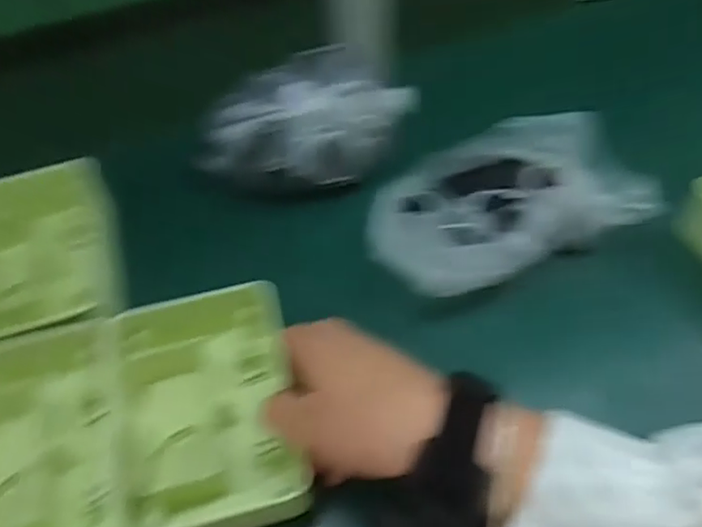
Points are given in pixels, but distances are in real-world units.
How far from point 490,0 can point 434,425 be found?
59.9 centimetres

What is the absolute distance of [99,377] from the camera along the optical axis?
1.251 feet

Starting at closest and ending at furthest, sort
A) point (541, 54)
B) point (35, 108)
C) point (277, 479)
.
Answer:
point (277, 479), point (35, 108), point (541, 54)

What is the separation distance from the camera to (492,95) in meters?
0.732

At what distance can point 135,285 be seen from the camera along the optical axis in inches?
22.22

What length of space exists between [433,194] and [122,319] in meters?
0.253

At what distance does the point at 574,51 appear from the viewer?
69.5 cm

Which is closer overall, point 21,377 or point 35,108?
point 21,377

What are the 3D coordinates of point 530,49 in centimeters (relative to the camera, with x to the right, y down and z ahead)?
(21.0, -25.1, 71.4)

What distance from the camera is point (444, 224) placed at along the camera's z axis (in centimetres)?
45.1

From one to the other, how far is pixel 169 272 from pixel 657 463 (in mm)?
464

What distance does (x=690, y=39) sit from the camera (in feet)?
2.062

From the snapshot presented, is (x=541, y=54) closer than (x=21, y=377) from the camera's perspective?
No

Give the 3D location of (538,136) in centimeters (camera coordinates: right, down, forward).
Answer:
(14.6, -9.8, 47.3)

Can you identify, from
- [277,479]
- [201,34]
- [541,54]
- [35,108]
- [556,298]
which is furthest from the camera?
[541,54]

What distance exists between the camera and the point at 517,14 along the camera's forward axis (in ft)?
2.342

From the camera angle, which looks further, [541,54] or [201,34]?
[541,54]

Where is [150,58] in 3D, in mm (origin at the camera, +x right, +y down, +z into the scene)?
(-192, -196, 582)

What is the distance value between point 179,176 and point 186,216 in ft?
0.134

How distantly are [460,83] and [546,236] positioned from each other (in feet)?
1.193

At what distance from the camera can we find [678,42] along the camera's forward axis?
0.635 metres

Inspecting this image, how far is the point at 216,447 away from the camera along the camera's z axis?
381 mm

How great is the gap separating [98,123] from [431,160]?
0.976 feet
